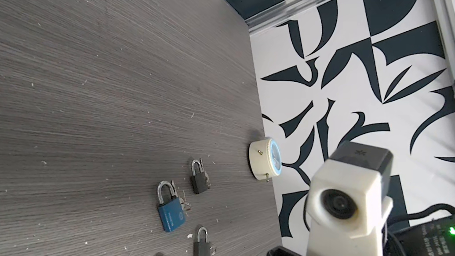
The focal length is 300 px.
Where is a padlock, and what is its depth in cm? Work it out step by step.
Position in the image: (170, 210)
Edges: (161, 181), (176, 227)
Size in the image = sqrt((176 - 161)**2 + (227 - 181)**2) = 48 px
Real size ~ 6.4 cm
Depth = focal length * real size / size in the image = 300 * 6.4 / 48 = 40.0 cm
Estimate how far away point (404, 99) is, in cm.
69.7
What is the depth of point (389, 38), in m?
0.718
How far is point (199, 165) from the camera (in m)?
0.489
